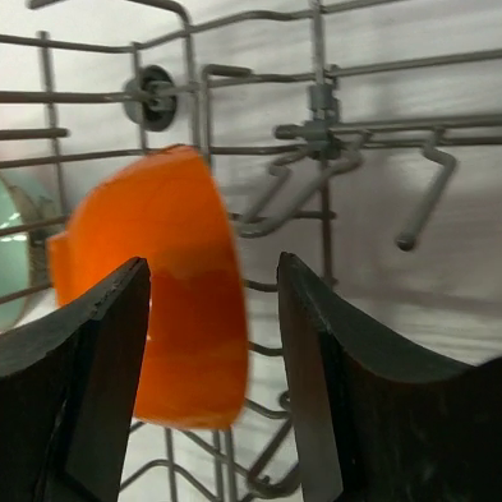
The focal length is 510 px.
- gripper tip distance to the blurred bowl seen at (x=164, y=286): 1 in
